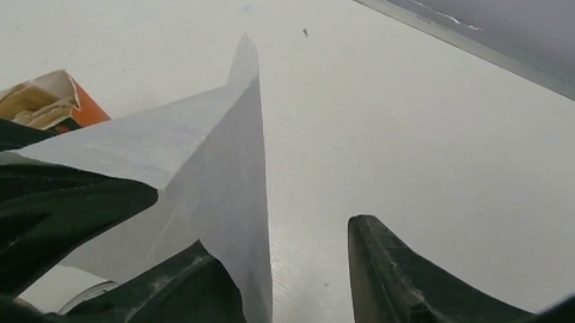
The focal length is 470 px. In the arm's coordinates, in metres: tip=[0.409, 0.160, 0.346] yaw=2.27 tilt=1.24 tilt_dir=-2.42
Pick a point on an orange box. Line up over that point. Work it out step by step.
Orange box: at (44, 103)
Where the gripper would land: (321, 301)
Gap right in the image ≈ -0.248 m
Gap up in the image ≈ 0.162 m
Image right, in the arm's axes = (cos(yaw), sin(yaw)) = (cos(2.27), sin(2.27)) = (-0.644, 0.765)
Image up, in the arm's axes = (-sin(yaw), cos(yaw)) = (-0.765, -0.644)
Move = gap right × image right + gap up × image up = -0.248 × (-0.644, 0.765) + 0.162 × (-0.765, -0.644) = (0.036, -0.294) m
New position = tip + move = (0.409, 0.160) + (0.036, -0.294) = (0.445, -0.134) m
Length of the move = √(0.036² + (-0.294)²) = 0.296 m
Lined up already (within 0.02 m)? 0.296 ≥ 0.02, so no
